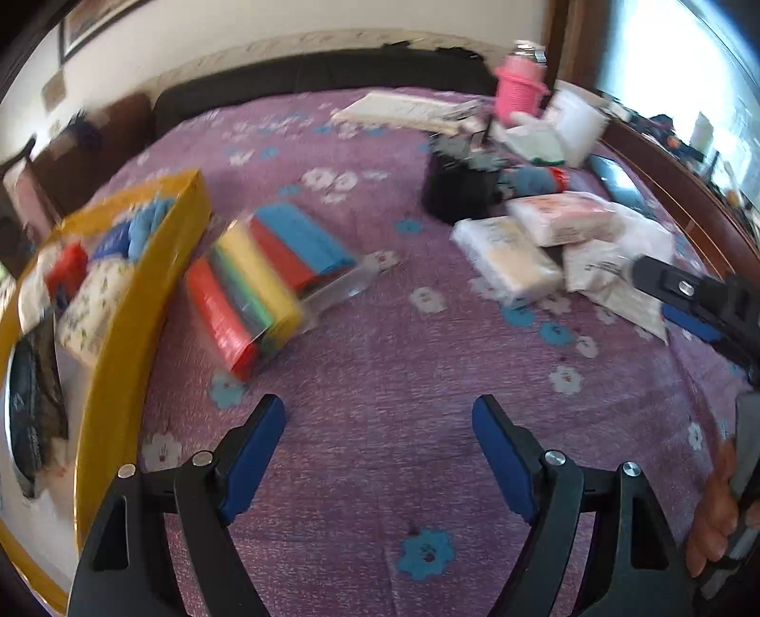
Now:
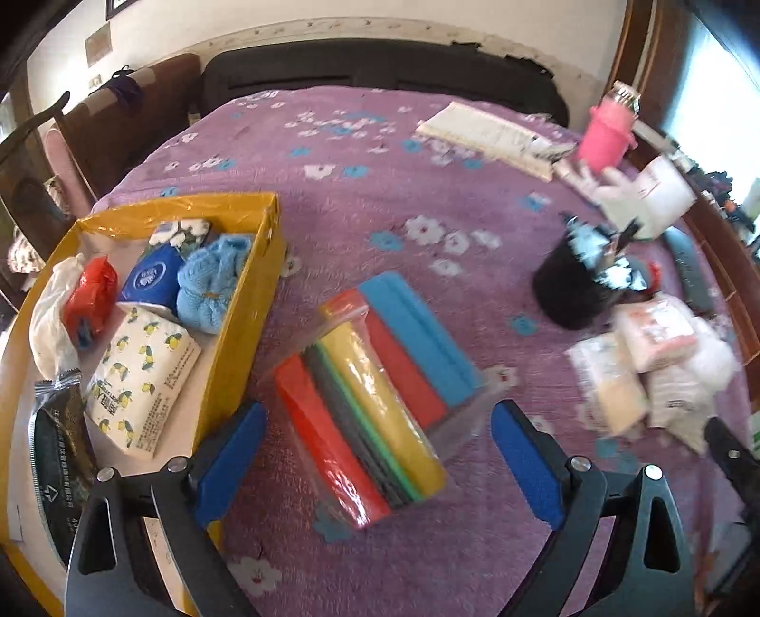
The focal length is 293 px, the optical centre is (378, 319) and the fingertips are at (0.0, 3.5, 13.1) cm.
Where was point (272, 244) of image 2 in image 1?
[196, 201]
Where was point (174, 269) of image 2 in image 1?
[127, 230]
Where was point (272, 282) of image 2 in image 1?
[198, 232]
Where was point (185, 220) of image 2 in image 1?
[137, 203]
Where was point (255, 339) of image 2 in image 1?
[179, 261]
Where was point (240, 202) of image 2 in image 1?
[174, 181]
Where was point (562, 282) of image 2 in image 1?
[439, 186]
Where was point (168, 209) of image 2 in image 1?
[125, 198]
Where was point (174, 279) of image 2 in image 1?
[127, 236]
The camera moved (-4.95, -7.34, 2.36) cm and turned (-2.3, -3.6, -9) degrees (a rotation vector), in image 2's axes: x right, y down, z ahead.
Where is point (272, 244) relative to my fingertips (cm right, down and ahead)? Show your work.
Match in image 1: (196, 201)
Lens distortion: too large to triangulate
Depth by eye: about 15.5 cm
Right of the camera: about -6.0 cm
Down from the camera: about -4.3 cm
Offset = (right, down, depth) - fingertips = (-6.0, -4.3, 15.5) - (0.0, 3.5, 13.1) = (-6.0, -7.8, 2.4) cm
If I closed now, would that point be between the fingertips? no
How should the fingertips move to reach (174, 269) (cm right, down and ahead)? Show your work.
Match in image 1: (127, 230)
Lens distortion: too large to triangulate
Depth by eye: about 14.2 cm
Right of the camera: about -12.3 cm
Down from the camera: about -3.0 cm
Offset = (right, down, depth) - fingertips = (-12.3, -3.0, 14.2) - (0.0, 3.5, 13.1) = (-12.3, -6.5, 1.1) cm
If I closed now, would that point be between the fingertips? no
